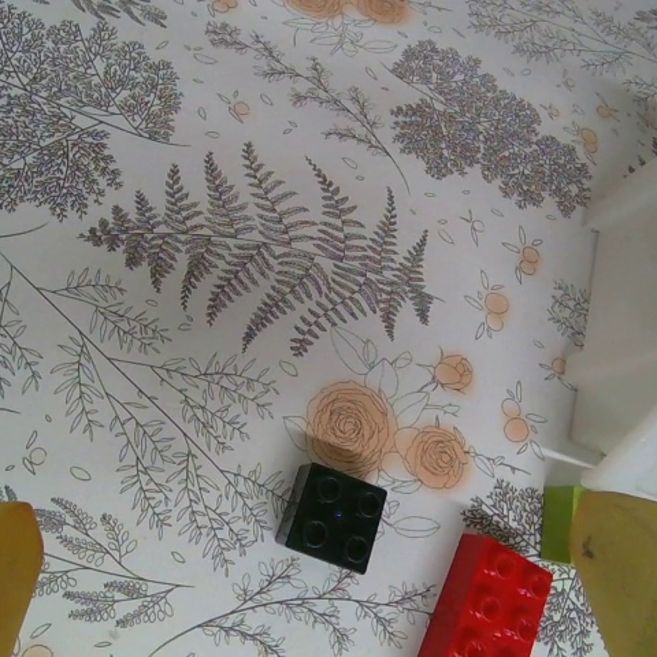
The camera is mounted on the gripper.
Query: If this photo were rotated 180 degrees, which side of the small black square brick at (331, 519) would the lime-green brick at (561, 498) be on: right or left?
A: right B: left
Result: B
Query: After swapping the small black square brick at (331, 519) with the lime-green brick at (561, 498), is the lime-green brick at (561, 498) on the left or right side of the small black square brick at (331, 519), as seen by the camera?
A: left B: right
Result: A
